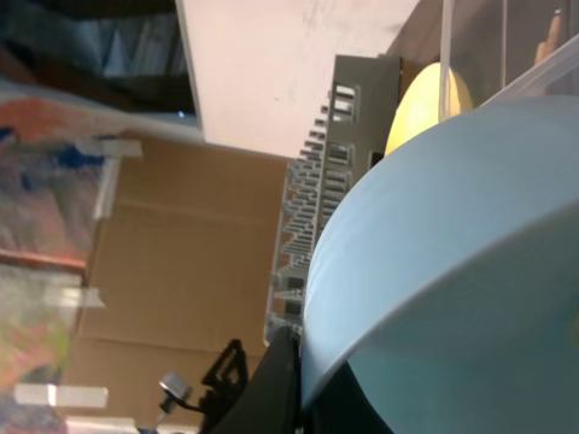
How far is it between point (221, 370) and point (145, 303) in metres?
0.586

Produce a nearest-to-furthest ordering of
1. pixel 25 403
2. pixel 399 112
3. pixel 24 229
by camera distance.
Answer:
pixel 399 112
pixel 25 403
pixel 24 229

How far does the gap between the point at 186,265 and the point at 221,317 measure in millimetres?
179

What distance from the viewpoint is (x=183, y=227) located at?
115.5cm

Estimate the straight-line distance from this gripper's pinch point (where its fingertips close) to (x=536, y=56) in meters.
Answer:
0.300

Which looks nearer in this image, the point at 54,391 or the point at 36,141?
the point at 54,391

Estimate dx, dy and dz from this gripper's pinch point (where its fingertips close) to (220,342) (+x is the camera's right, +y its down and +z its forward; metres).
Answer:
(-0.197, 0.321, 1.013)

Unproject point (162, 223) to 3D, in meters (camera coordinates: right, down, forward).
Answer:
(-0.370, 0.019, 1.150)

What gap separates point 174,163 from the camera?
3.900 feet

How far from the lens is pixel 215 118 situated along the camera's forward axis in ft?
3.437

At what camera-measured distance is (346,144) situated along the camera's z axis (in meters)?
0.551

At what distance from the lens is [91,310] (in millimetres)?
1090

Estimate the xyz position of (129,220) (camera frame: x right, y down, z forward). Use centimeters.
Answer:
(-46.2, 0.9, 114.3)

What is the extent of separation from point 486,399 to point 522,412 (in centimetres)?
1.3

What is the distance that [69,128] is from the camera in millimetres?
1176

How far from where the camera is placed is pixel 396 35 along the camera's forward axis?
24.85 inches

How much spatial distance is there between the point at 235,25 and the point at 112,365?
919 mm

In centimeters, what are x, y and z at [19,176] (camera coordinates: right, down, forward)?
(-77.5, -11.6, 113.7)

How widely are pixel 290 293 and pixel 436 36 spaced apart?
64.3 cm

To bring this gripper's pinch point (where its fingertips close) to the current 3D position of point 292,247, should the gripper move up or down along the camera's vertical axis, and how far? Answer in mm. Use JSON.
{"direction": "down", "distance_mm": 43}

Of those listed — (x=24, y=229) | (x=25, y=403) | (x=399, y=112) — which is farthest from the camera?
(x=24, y=229)

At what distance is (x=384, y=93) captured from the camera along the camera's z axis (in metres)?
0.574

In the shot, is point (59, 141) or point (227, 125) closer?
point (227, 125)

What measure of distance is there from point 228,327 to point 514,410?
3.407ft

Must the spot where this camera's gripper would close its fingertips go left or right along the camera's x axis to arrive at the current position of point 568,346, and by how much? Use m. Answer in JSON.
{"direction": "right", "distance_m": 0.101}

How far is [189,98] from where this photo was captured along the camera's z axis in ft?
3.484
